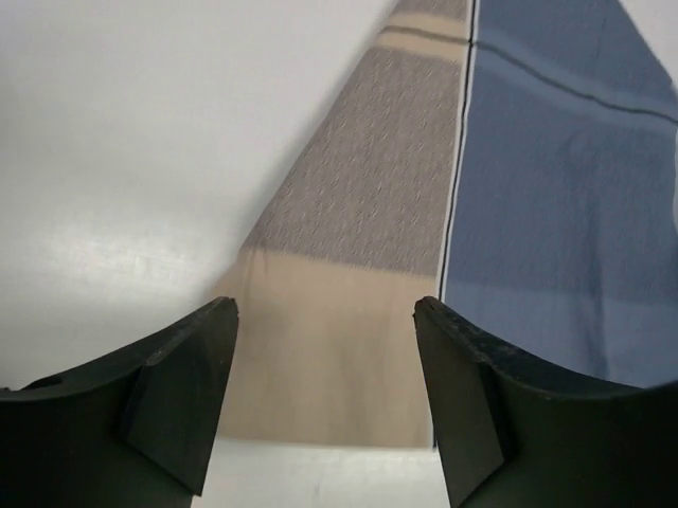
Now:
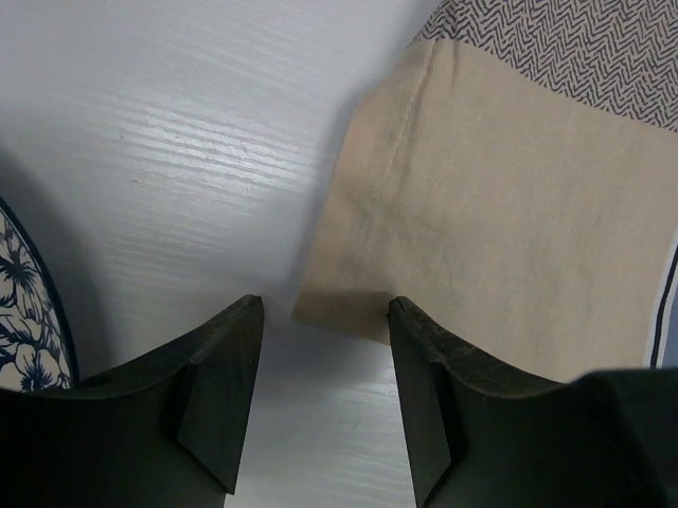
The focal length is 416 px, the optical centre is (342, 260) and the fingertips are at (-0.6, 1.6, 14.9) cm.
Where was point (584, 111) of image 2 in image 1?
[356, 272]
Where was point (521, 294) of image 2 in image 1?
[339, 392]
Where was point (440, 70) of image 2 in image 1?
[257, 265]
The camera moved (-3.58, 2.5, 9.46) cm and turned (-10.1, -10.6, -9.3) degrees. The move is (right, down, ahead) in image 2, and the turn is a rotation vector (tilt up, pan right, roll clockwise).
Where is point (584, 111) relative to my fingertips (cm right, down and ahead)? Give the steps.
Same point in image 1: (356, 272)
Lens distortion: small
Without the rotation = (356, 272) rotated by (10.1, 10.6, 9.3) degrees = (439, 206)
Disparity in x = 439 - 584 = -145 px
Pixels from centre = 439 - 342 = 97 px
Depth = (focal length · move right - pixels from centre · move ahead) / disparity = (416 · (-3.58) - 97 · 9.46) / (-145) = (-1489.28 - 917.62) / (-145) = -2406.9 / (-145) = 16.6 cm
Right of the camera ≈ 9.8 cm
Down from the camera ≈ -6.0 cm
From the fingertips = (right, down, depth) - fingertips = (9.8, -6.0, 16.6) - (-0.6, 1.6, 14.9) = (10.4, -7.6, 1.7) cm
Would the fingertips close on that exact spot? no
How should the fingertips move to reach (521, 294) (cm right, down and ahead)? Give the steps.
Same point in image 1: (339, 392)
Lens distortion: small
Without the rotation = (339, 392) rotated by (10.1, 10.6, 9.3) degrees = (400, 320)
Disparity in x = 400 - 521 = -121 px
Pixels from centre = 400 - 342 = 58 px
Depth = (focal length · move right - pixels from centre · move ahead) / disparity = (416 · (-3.58) - 58 · 9.46) / (-121) = (-1489.28 - 548.68) / (-121) = -2037.96 / (-121) = 16.8 cm
Right of the camera = (x - centre x) · depth / focal length = (521 - 342) · 16.8 / 416 = 7.2 cm
Down from the camera = (y - centre y) · depth / focal length = (294 - 260) · 16.8 / 416 = 1.4 cm
From the fingertips = (right, down, depth) - fingertips = (7.2, 1.4, 16.8) - (-0.6, 1.6, 14.9) = (7.8, -0.2, 1.9) cm
Would the fingertips close on that exact spot? no
